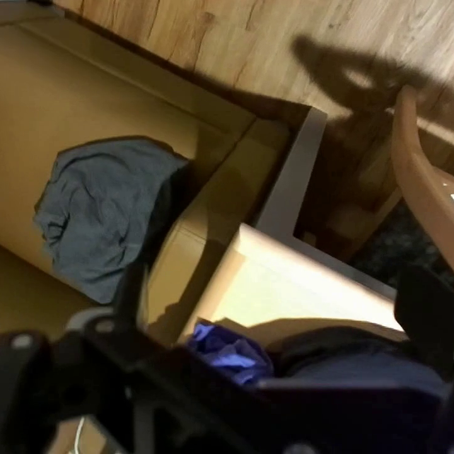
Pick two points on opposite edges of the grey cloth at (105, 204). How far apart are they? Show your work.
Physical size ≈ 33.6 cm
Endpoints: (65, 278), (142, 138)
Size in pixels = sqrt((142 - 65)^2 + (278 - 138)^2) = 160 px
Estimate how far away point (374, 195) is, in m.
1.270
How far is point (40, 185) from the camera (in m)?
1.011
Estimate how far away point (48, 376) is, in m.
0.107
